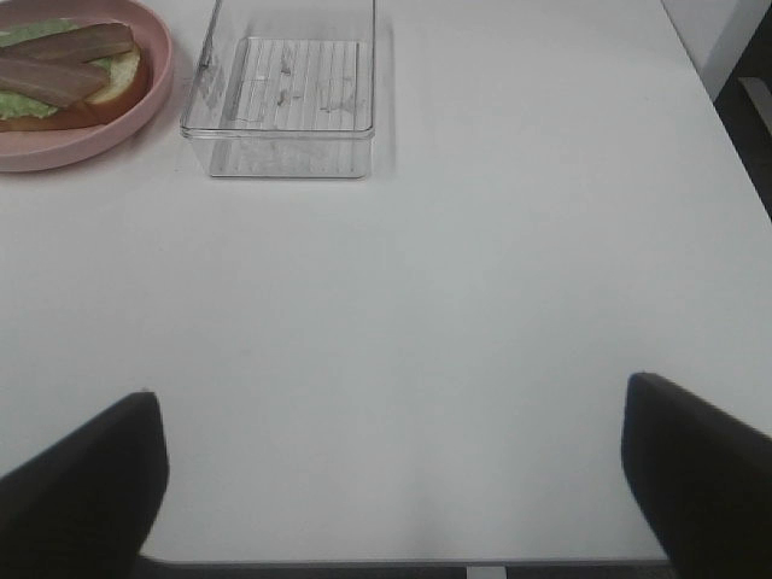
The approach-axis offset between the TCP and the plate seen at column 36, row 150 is 33 cm.
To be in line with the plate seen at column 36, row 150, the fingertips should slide 24 cm to the left.
